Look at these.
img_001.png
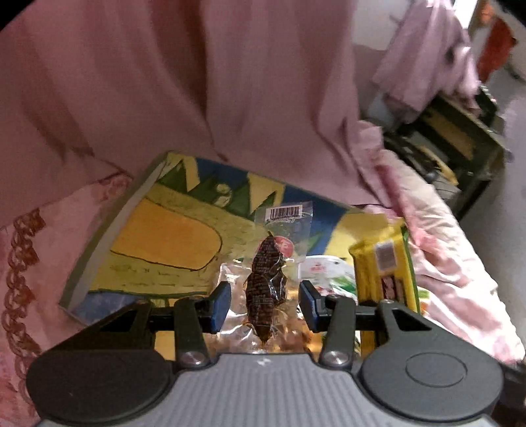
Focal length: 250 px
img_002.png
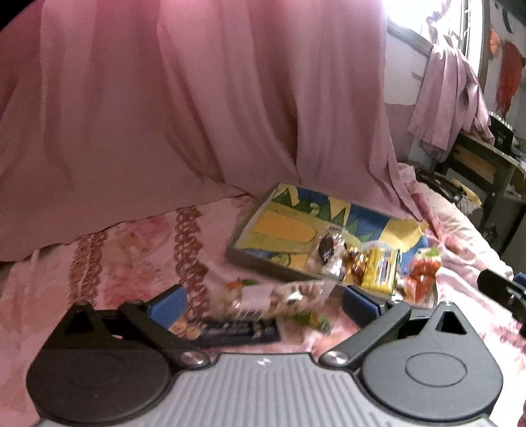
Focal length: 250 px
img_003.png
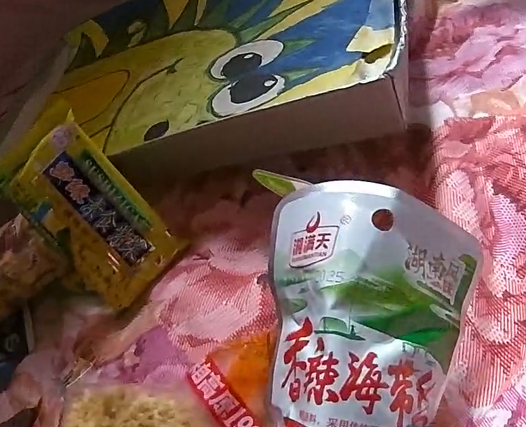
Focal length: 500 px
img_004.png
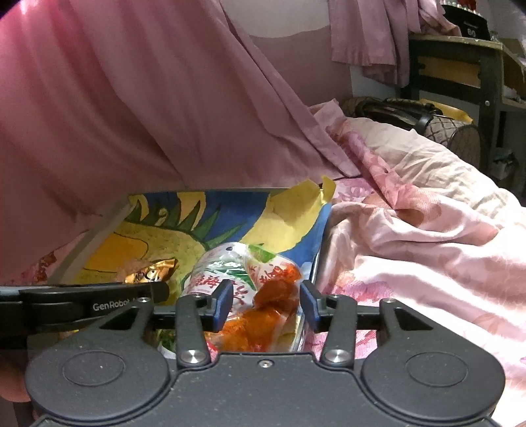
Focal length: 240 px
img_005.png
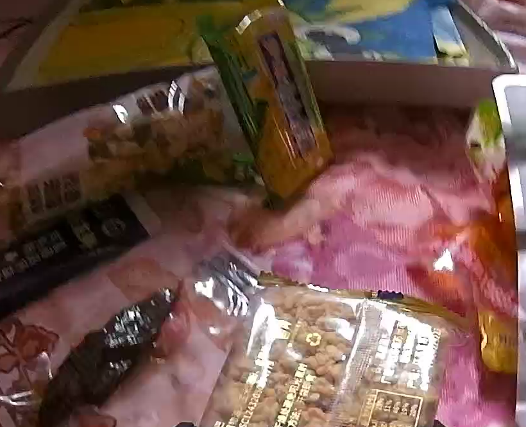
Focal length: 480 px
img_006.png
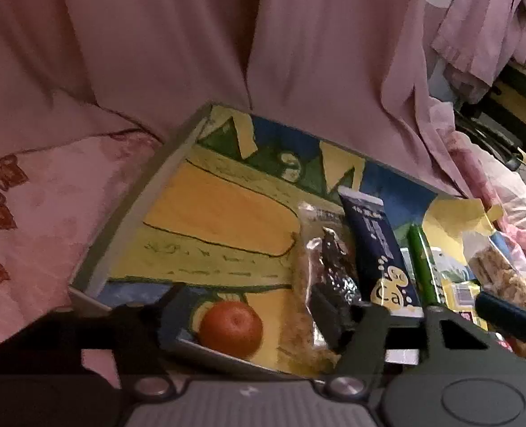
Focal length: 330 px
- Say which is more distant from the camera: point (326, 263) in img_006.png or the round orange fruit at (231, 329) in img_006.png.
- Point (326, 263) in img_006.png
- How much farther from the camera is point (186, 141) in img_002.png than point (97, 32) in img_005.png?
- 120 mm
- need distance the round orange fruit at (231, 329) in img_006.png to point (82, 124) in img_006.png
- 242 mm
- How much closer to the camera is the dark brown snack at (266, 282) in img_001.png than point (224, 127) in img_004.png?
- 326 mm
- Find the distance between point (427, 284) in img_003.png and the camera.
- 135 mm
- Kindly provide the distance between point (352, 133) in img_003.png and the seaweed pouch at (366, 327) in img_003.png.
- 136 mm
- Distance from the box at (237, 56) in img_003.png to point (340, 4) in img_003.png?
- 84 mm
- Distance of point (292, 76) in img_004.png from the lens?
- 541 mm
